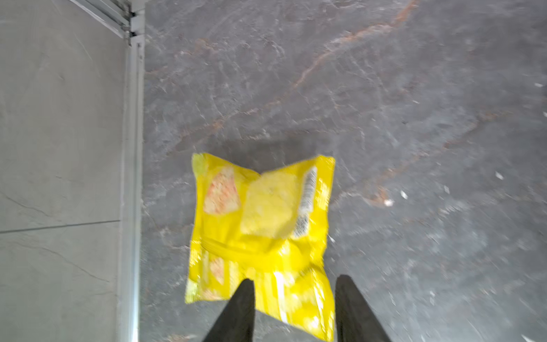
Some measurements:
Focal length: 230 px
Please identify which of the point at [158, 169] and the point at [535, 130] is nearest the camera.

the point at [535, 130]

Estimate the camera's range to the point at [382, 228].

19.7 cm

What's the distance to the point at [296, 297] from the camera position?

17.5 cm

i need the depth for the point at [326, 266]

21.1 cm

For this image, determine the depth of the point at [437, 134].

18.8 cm

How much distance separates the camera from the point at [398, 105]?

20.1 cm

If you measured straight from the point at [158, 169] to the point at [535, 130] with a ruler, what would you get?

35.9 cm

